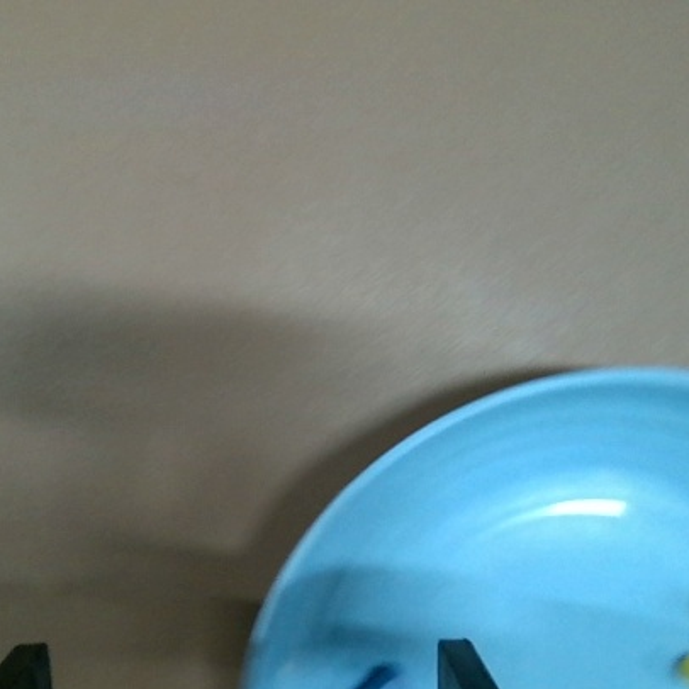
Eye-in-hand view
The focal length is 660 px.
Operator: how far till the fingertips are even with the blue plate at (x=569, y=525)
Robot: 2.7 cm.
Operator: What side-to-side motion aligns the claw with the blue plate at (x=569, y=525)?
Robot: 9.2 cm right.
